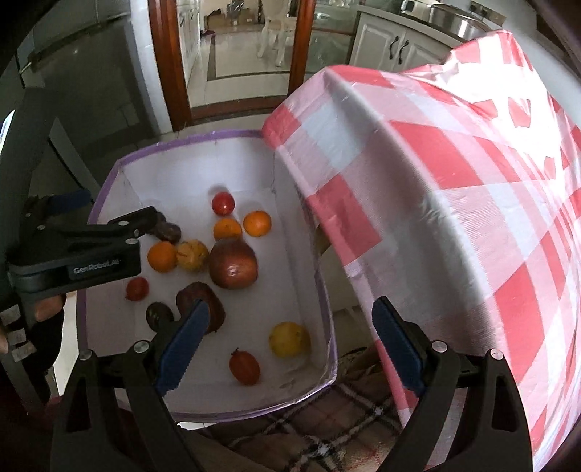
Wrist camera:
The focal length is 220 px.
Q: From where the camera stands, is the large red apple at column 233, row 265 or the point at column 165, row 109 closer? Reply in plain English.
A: Should be the large red apple at column 233, row 265.
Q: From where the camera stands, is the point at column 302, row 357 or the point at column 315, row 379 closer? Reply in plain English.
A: Should be the point at column 315, row 379.
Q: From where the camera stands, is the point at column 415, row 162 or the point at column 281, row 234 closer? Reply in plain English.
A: Should be the point at column 415, row 162.
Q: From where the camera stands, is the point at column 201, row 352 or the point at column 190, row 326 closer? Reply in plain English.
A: Should be the point at column 190, row 326.
